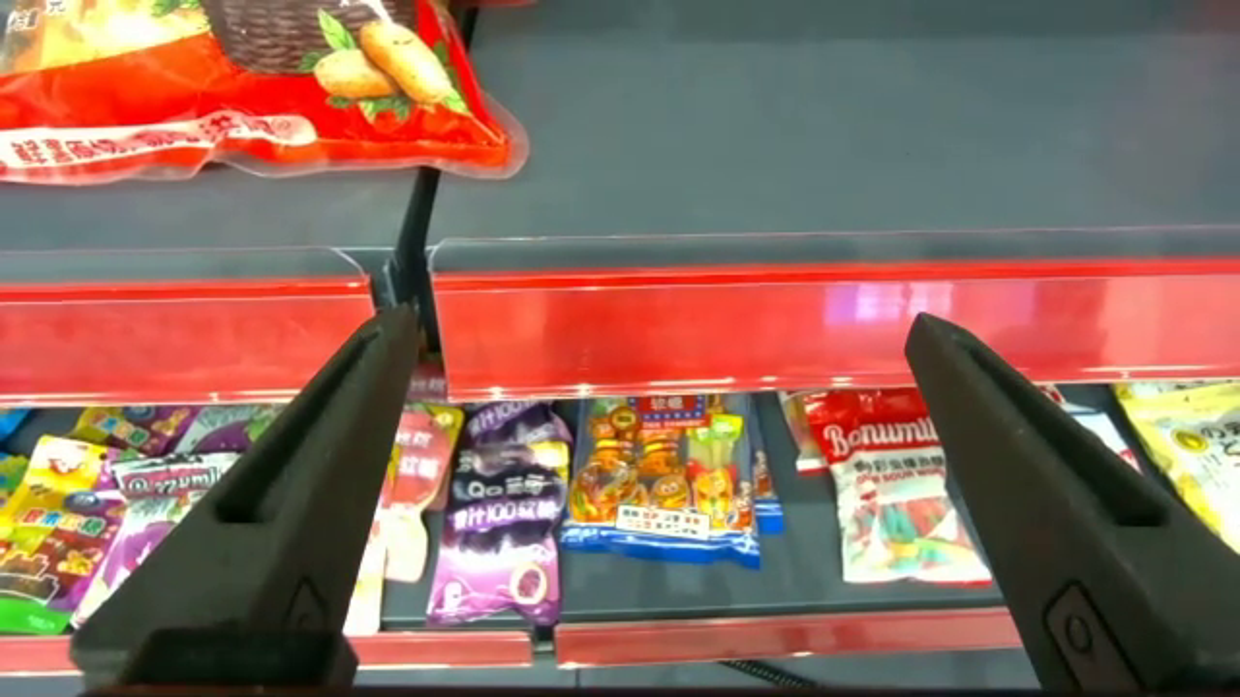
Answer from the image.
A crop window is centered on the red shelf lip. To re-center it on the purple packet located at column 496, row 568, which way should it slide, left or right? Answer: Left.
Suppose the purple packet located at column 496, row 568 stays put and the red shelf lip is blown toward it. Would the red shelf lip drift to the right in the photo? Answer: No.
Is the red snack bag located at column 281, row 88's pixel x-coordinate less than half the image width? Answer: Yes.
